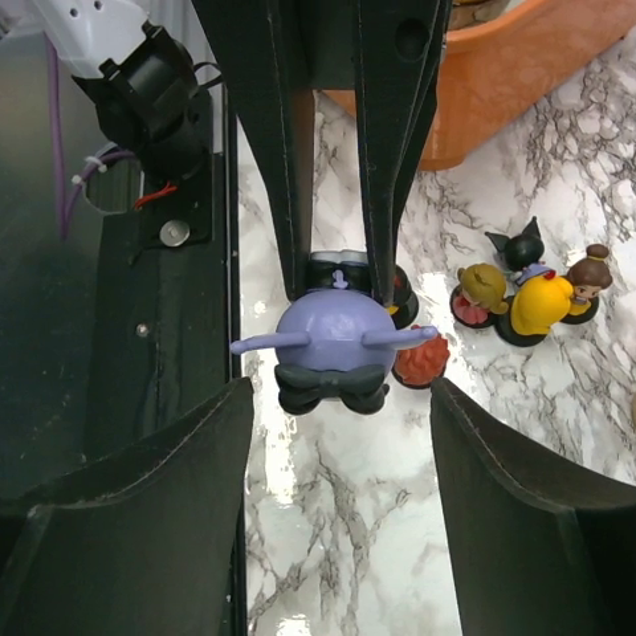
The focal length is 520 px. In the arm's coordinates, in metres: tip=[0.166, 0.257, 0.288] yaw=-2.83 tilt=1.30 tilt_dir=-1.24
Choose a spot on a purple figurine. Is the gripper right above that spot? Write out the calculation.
Purple figurine: at (335, 341)
Spot straight below the gripper: (340, 389)
Offset right in the picture ≈ 0.000 m
Offset up in the picture ≈ 0.009 m
Picture right, in the arm's axes = (cos(yaw), sin(yaw)) = (cos(-2.83), sin(-2.83)) = (-0.952, -0.307)
Picture up, in the arm's axes = (-sin(yaw), cos(yaw)) = (0.307, -0.952)
Move = offset right × picture right + offset up × picture up = 0.000 × (-0.952, -0.307) + 0.009 × (0.307, -0.952) = (0.003, -0.009) m
Goal = tip + move = (0.166, 0.257) + (0.003, -0.009) = (0.169, 0.248) m
Distance to move = √(0.003² + (-0.009)²) = 0.009 m
Lined up (within 0.02 m)? 0.009 < 0.02, so yes
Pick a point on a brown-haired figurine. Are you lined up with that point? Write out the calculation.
Brown-haired figurine: at (588, 277)
Spot straight below the gripper: (340, 389)
Offset right in the picture ≈ 0.165 m
Offset up in the picture ≈ 0.148 m
Picture right, in the arm's axes = (cos(yaw), sin(yaw)) = (cos(-2.83), sin(-2.83)) = (-0.952, -0.307)
Picture up, in the arm's axes = (-sin(yaw), cos(yaw)) = (0.307, -0.952)
Move = offset right × picture right + offset up × picture up = 0.165 × (-0.952, -0.307) + 0.148 × (0.307, -0.952) = (-0.112, -0.192) m
Goal = tip + move = (0.166, 0.257) + (-0.112, -0.192) = (0.054, 0.065) m
Distance to move = √((-0.112)² + (-0.192)²) = 0.222 m
Lined up (within 0.02 m)? 0.222 ≥ 0.02, so no
